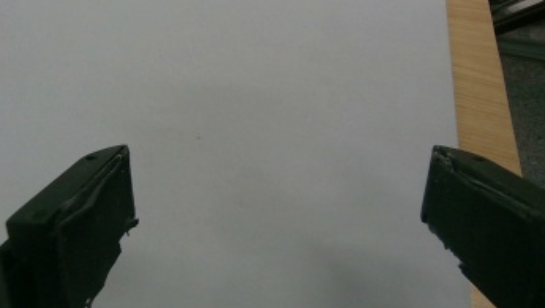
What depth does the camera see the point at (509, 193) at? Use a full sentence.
The distance from the camera to the point at (509, 193) is 7.3cm.
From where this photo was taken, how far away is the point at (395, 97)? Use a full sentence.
Along the camera's viewing axis, the point at (395, 97) is 19.4cm out.
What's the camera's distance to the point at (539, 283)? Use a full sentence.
The point at (539, 283) has a depth from the camera of 6.6cm.
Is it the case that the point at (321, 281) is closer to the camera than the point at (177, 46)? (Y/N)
Y
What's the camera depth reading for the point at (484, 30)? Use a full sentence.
The point at (484, 30) is at a depth of 24.9cm.
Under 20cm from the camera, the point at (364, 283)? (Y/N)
Y
